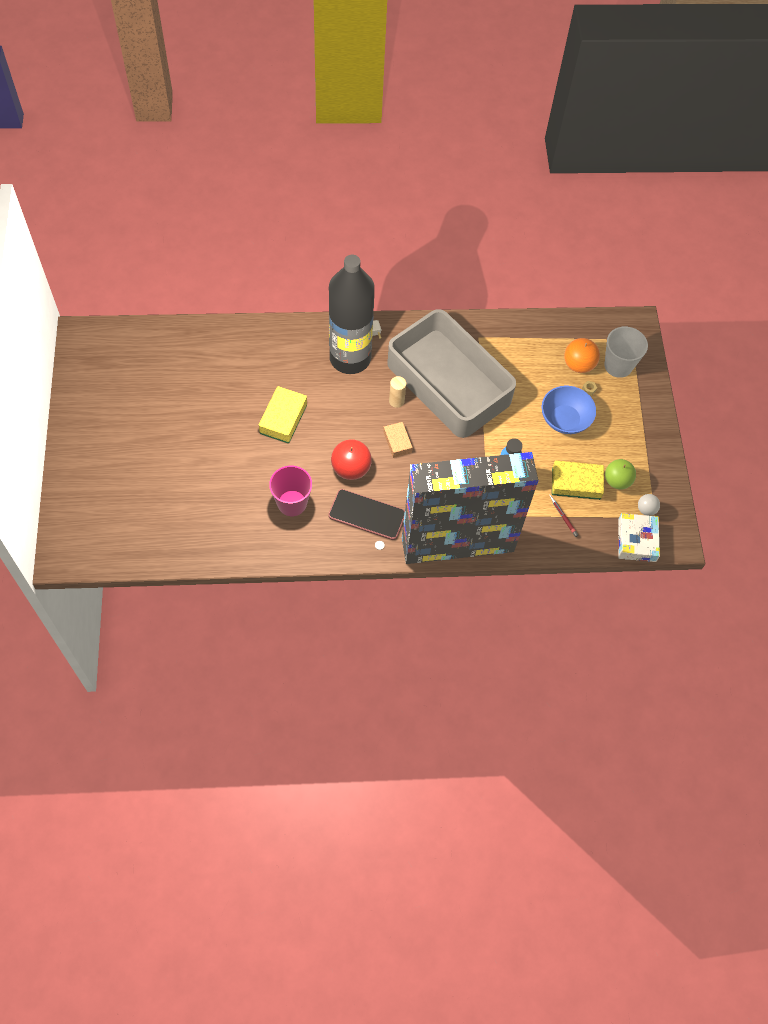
Can you tell whether the bottle at pixel <351, 317> is broader than 0.2 m? Yes or no? No.
What's the camera's distance to the box at pixel <397, 439>? [m] A rough figure will do. 2.3
In three-dimensional space, how far apart are the cylinder at pixel <397, 391> and the phone at pixel <367, 514>? [m] A rough figure will do. 0.3
